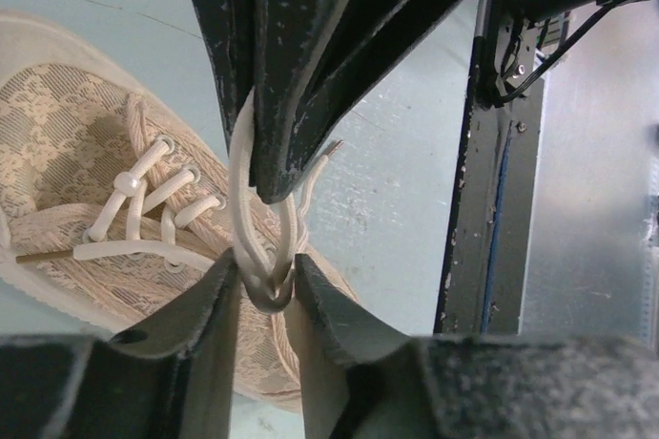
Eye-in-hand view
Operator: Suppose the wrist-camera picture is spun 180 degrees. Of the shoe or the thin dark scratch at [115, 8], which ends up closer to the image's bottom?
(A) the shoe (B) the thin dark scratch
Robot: (B) the thin dark scratch
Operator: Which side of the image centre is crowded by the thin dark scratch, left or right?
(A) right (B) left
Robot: (B) left
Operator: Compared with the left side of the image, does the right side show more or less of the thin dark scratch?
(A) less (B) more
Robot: (A) less
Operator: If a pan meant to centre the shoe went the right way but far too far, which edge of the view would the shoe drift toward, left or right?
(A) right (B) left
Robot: (A) right
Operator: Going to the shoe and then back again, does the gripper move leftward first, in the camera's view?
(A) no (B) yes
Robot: (B) yes
